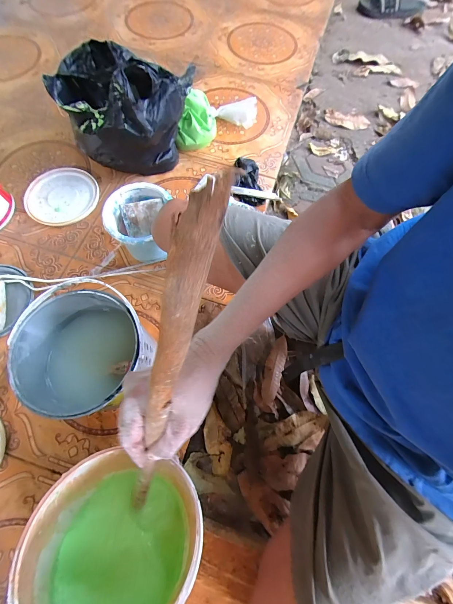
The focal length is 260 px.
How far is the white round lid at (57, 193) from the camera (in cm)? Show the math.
Opposite edges: (23, 197), (99, 197)
Actual size ≈ 19.6 cm
Size in the image = 99 - 23 = 76 px
Distance from the camera = focal length · actual size / size in the image = 260 · 19.6 / 76 = 67.1 cm
